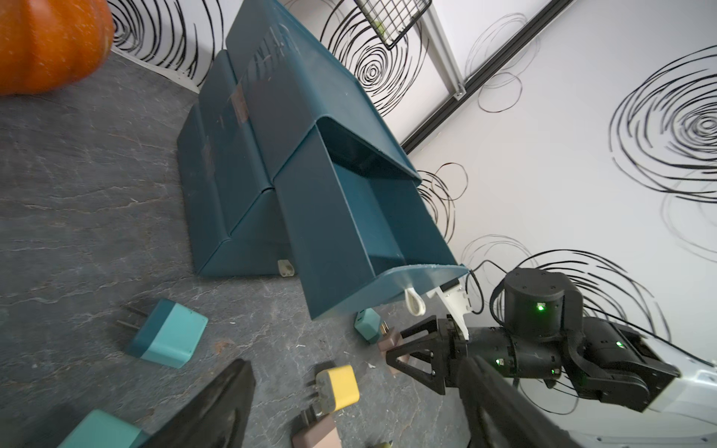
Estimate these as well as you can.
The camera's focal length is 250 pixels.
In this picture, how far from the camera is point (103,47)? Report lengths in meters.
Answer:
Approx. 0.252 m
Quick check: how far is point (147,260) from point (339,389)? Report lengths in meters.
Answer:
Approx. 0.247 m
Check if point (436,354) is closer to camera than point (220,433).
Answer:
No
Is the gap between the camera and point (339,389) smaller than 0.24 m?
Answer:
No
Which object lies further away from the lens, point (391,89) or point (438,348)?
Answer:
Point (391,89)
How far off is point (147,260) from whoever took this picture? Report lengths in meters.
Answer:
Approx. 0.253 m
For the log: distance between point (220,433) and point (436,354)? Report lengths in meters.
Answer:
Approx. 0.284 m
